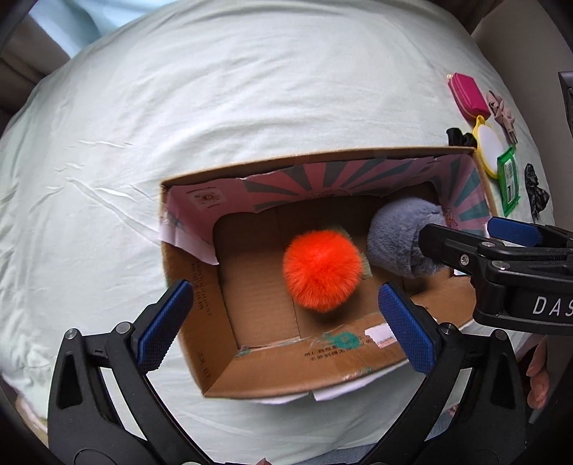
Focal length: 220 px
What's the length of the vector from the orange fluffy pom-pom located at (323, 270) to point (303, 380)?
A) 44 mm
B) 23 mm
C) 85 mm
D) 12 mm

C

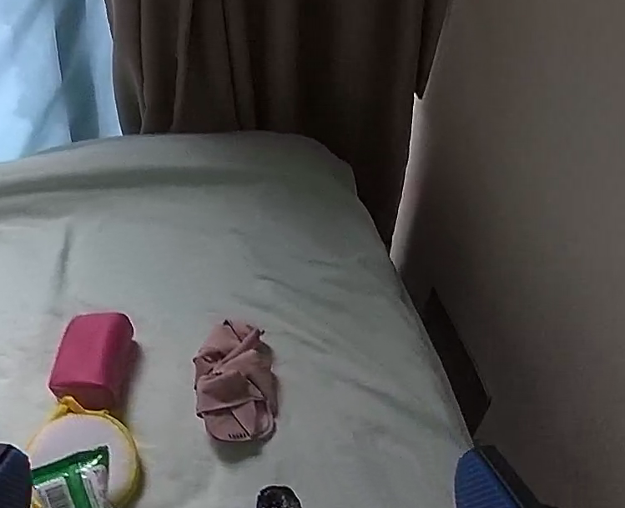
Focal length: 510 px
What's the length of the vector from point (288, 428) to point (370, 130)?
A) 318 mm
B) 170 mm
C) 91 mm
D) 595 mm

D

